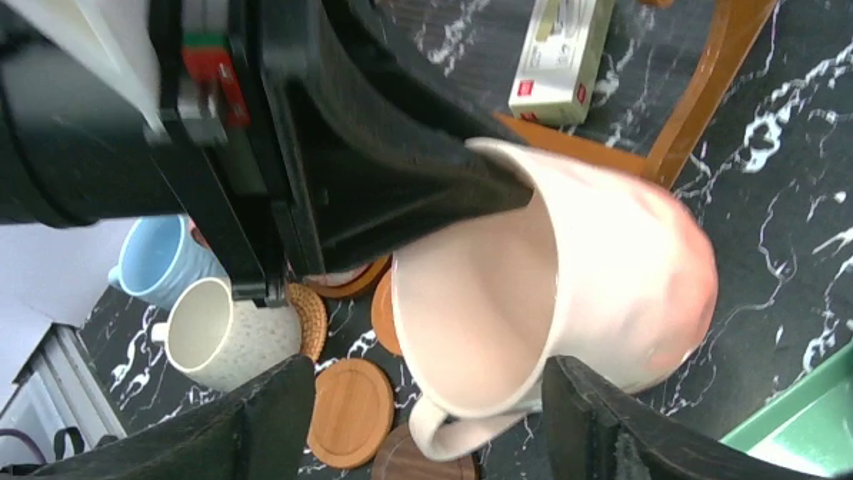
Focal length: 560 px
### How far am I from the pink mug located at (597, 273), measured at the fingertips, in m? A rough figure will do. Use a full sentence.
The pink mug is located 0.05 m from the end effector's fingertips.

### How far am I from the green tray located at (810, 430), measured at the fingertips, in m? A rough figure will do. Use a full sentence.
The green tray located at (810, 430) is located 0.27 m from the end effector's fingertips.

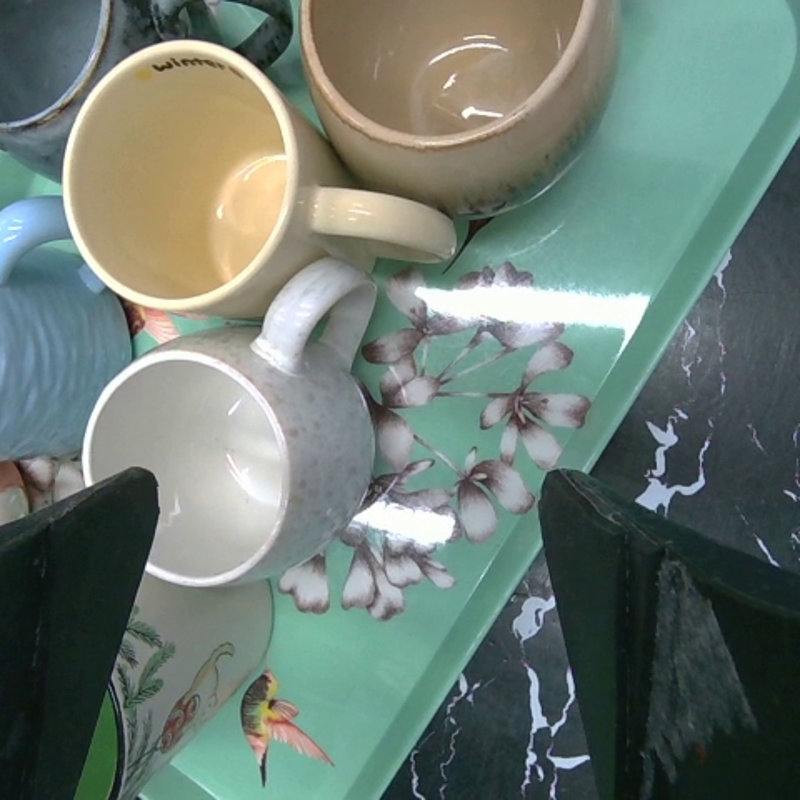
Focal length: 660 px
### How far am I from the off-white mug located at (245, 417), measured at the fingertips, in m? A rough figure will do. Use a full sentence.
The off-white mug located at (245, 417) is located 0.15 m from the end effector's fingertips.

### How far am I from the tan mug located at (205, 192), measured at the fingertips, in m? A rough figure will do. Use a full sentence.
The tan mug located at (205, 192) is located 0.17 m from the end effector's fingertips.

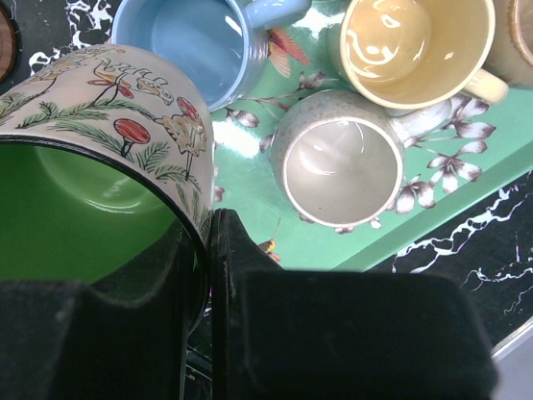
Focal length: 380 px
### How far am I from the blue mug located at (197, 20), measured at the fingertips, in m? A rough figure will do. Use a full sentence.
The blue mug located at (197, 20) is located 0.22 m from the end effector's fingertips.

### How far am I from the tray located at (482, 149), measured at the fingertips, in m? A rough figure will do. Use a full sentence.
The tray is located 0.28 m from the end effector's fingertips.

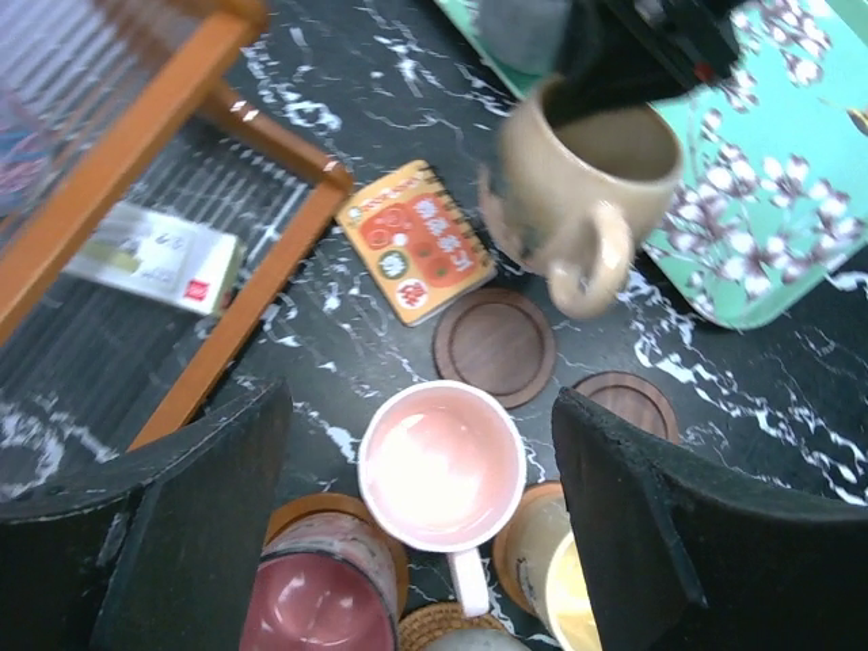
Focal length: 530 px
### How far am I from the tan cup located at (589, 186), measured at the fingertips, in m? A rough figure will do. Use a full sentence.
The tan cup located at (589, 186) is located 0.15 m from the end effector's fingertips.

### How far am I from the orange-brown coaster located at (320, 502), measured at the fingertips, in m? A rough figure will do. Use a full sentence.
The orange-brown coaster located at (320, 502) is located 0.24 m from the end effector's fingertips.

